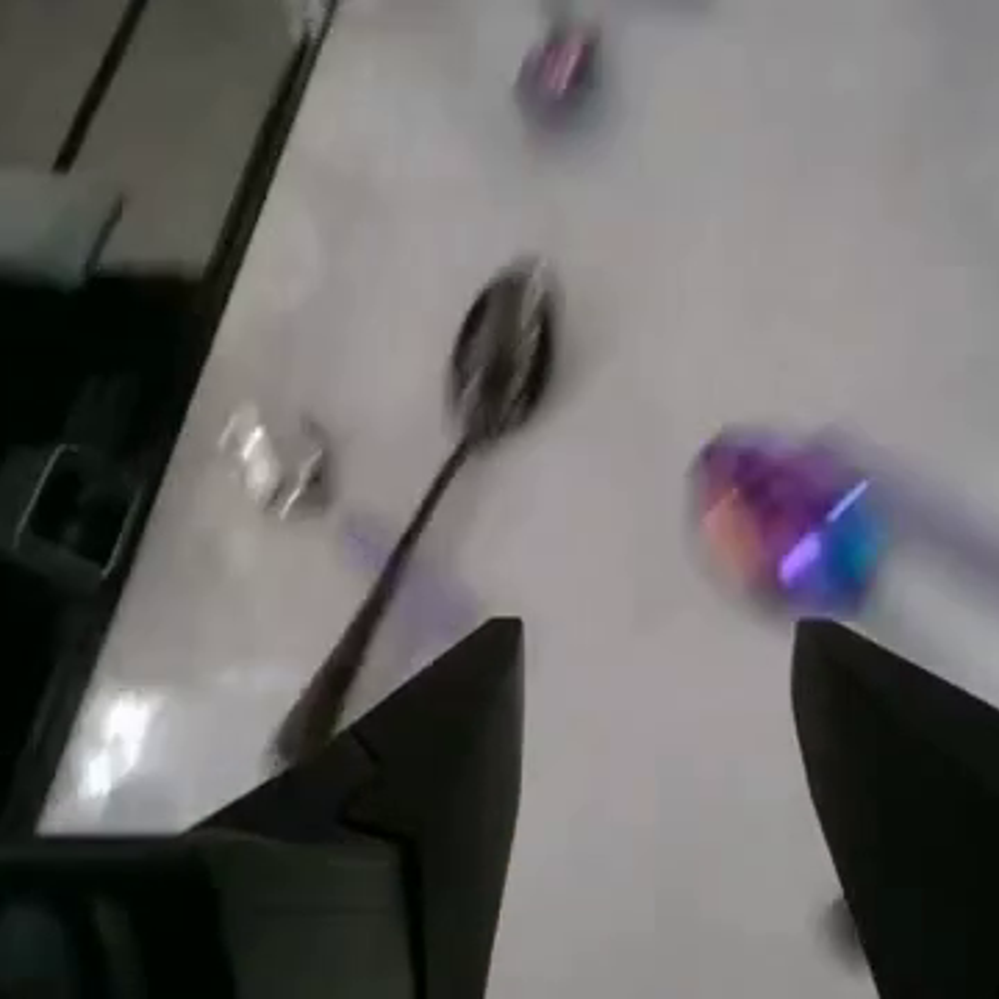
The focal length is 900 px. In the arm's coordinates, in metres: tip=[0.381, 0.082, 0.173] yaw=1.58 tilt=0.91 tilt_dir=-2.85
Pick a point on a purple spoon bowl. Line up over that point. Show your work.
Purple spoon bowl: pixel (789, 520)
Going straight down, the gripper lands at: (829, 847)
Gap right in the picture ≈ 0.001 m
Gap up in the picture ≈ 0.092 m
Picture right, in the arm's axes = (cos(yaw), sin(yaw)) = (cos(1.58), sin(1.58)) = (-0.009, 1.000)
Picture up, in the arm's axes = (-sin(yaw), cos(yaw)) = (-1.000, -0.009)
Move = gap right × picture right + gap up × picture up = 0.001 × (-0.009, 1.000) + 0.092 × (-1.000, -0.009) = (-0.092, 0.000) m
New position = tip + move = (0.381, 0.082) + (-0.092, 0.000) = (0.289, 0.082) m
Length of the move = √((-0.092)² + 0.000²) = 0.092 m
Lined up already (within 0.02 m)? 0.092 ≥ 0.02, so no
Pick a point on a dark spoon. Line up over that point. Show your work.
Dark spoon: pixel (470, 376)
Going straight down, the gripper lands at: (829, 847)
Gap right in the picture ≈ -0.108 m
Gap up in the picture ≈ 0.170 m
Picture right, in the arm's axes = (cos(yaw), sin(yaw)) = (cos(1.58), sin(1.58)) = (-0.009, 1.000)
Picture up, in the arm's axes = (-sin(yaw), cos(yaw)) = (-1.000, -0.009)
Move = gap right × picture right + gap up × picture up = -0.108 × (-0.009, 1.000) + 0.170 × (-1.000, -0.009) = (-0.169, -0.110) m
New position = tip + move = (0.381, 0.082) + (-0.169, -0.110) = (0.212, -0.028) m
Length of the move = √((-0.169)² + (-0.110)²) = 0.202 m
Lined up already (within 0.02 m)? 0.202 ≥ 0.02, so no
